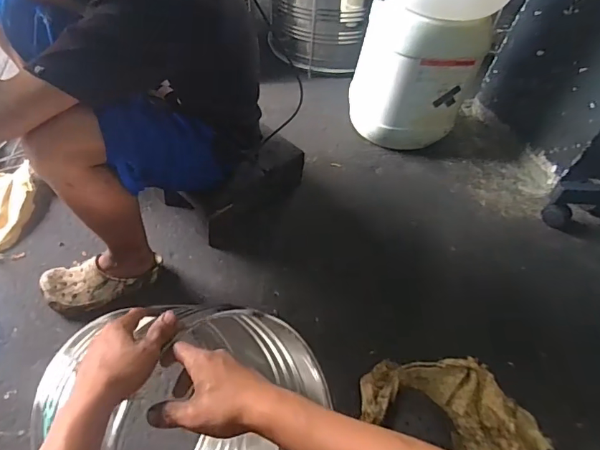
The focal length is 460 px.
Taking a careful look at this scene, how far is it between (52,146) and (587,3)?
1.226 meters

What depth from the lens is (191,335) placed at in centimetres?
82.0

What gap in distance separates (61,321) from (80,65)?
1.788 ft

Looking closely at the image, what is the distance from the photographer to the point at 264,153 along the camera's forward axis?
1.103 meters

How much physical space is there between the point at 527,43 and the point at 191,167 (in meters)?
1.029

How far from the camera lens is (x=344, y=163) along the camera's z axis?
4.414 ft

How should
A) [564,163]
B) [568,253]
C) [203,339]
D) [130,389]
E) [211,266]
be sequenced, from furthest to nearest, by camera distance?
[564,163], [568,253], [211,266], [203,339], [130,389]

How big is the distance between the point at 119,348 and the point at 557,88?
1.255 meters

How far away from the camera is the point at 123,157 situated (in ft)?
2.262

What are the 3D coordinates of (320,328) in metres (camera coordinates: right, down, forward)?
(0.034, 0.211, 1.007)

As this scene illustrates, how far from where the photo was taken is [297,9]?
1658mm

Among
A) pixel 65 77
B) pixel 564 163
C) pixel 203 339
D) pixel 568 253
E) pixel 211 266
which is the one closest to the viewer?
pixel 65 77

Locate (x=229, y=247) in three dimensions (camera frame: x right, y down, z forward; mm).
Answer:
(-166, 50, 1056)

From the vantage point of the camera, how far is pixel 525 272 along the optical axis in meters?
1.211

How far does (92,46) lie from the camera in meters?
0.581

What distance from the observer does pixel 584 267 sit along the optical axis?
1121 mm

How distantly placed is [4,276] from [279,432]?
2.656 feet

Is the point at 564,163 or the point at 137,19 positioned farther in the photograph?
the point at 564,163

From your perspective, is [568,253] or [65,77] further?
[568,253]

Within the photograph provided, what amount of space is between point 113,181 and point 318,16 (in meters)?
1.205

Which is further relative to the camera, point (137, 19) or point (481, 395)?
point (481, 395)

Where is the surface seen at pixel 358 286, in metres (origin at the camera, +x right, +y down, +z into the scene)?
(0.119, 0.128, 1.045)

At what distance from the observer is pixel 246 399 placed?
0.422m
